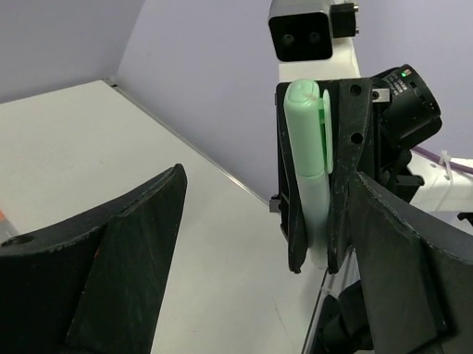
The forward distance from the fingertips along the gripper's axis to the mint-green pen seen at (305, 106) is 2.3 cm.
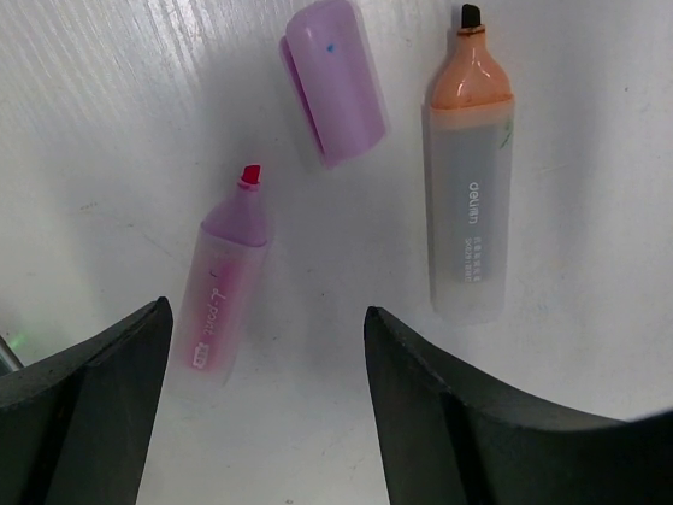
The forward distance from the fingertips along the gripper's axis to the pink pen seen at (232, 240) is 2.8 cm.
